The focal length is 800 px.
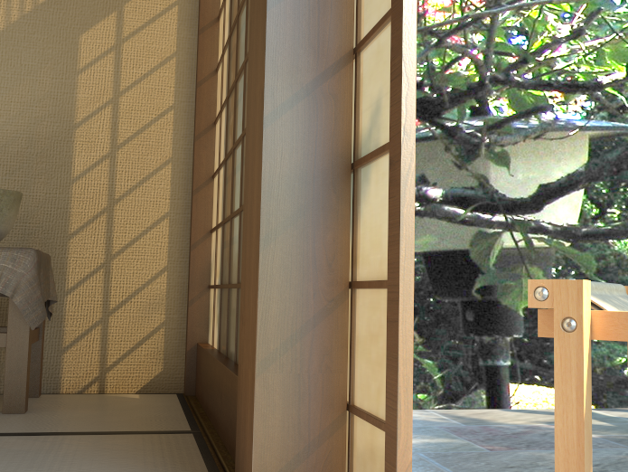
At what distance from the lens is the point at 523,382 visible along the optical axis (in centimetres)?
759

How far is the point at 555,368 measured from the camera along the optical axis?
164cm

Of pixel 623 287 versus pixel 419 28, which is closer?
pixel 623 287

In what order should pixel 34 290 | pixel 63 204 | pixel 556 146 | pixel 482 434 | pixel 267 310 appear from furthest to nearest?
pixel 556 146
pixel 63 204
pixel 482 434
pixel 34 290
pixel 267 310

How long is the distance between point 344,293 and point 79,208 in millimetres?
2248

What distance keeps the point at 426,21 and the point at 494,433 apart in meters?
5.84

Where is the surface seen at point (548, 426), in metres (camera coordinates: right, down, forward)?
(1.04, 0.84, 3.59)

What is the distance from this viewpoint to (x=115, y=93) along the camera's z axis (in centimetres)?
365

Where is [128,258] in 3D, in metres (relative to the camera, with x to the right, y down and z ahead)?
(-0.84, 0.10, 3.62)

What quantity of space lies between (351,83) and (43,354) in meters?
2.38

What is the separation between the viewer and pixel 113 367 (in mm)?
3574

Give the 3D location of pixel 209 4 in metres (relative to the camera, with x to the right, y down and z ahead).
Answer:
(-0.49, -1.08, 3.70)

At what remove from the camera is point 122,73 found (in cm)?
367

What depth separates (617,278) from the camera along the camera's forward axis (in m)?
7.18

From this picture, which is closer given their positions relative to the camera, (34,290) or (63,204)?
(34,290)

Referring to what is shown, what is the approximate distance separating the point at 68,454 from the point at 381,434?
111 cm

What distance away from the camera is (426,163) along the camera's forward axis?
8.21m

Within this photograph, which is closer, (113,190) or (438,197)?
(113,190)

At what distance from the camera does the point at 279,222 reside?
1628 mm

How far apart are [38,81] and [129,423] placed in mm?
1699

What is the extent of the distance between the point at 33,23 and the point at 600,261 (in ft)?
18.0

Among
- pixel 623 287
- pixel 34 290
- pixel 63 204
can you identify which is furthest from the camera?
pixel 63 204

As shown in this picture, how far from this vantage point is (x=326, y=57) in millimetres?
1673
